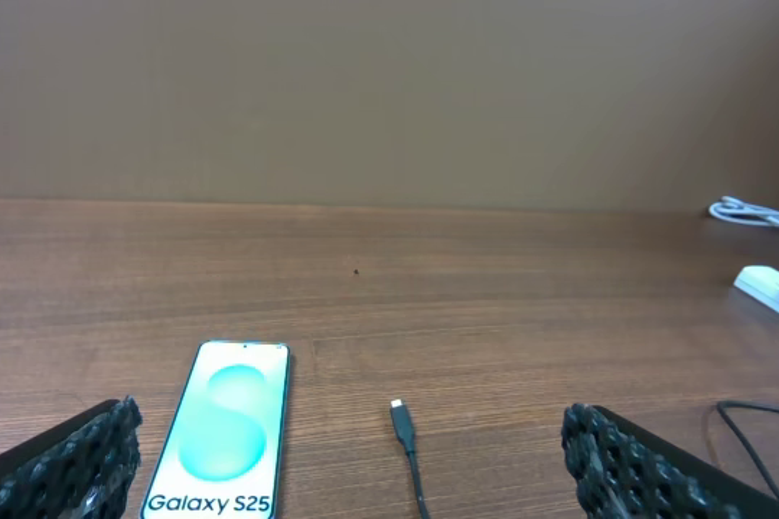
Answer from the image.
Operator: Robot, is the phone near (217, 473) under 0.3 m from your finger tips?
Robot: Yes
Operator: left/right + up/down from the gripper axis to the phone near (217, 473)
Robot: 0.081 m left, 0.153 m down
